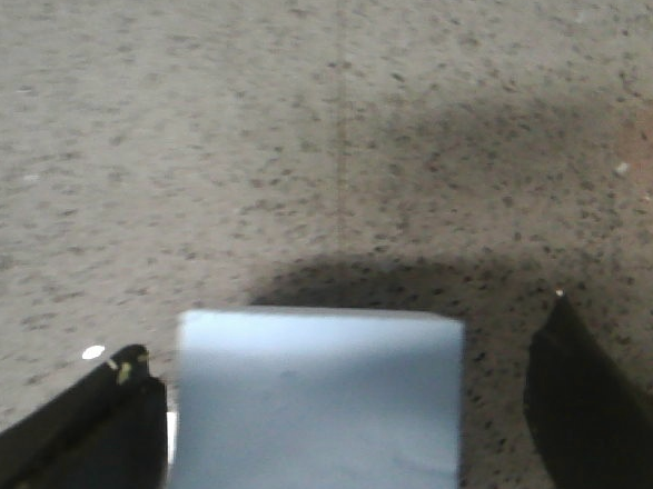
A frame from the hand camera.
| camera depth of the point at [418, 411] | 0.113 m. |
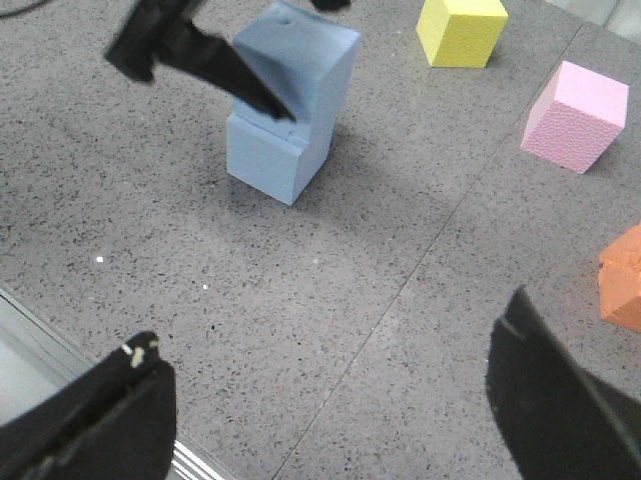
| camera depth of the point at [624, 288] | 0.350 m. |
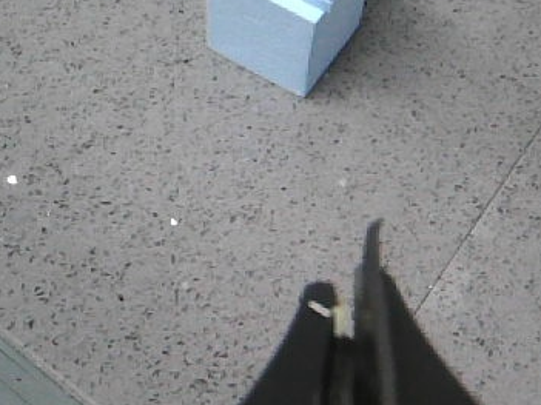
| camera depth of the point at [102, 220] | 0.343 m. |
